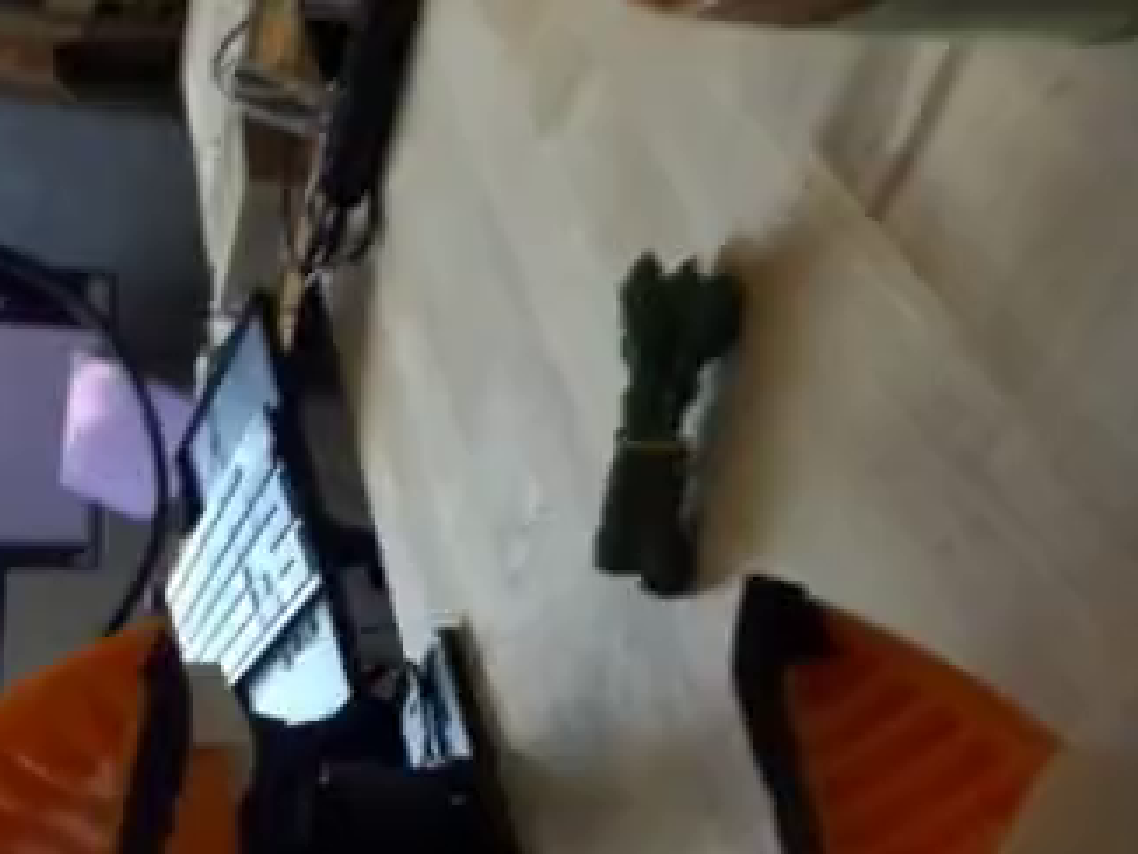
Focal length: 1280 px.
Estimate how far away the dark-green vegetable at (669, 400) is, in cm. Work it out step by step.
True span: about 10.0 cm
Endpoints: (649, 589), (685, 265)
Apparent span = sqrt((685 - 649)^2 + (589 - 265)^2) = 326 px
Distance = focal length * true span / apparent span = 1280 * 10.0 / 326 = 39.3 cm
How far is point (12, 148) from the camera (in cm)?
371.3
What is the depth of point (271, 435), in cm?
92.0
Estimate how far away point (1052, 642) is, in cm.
26.5
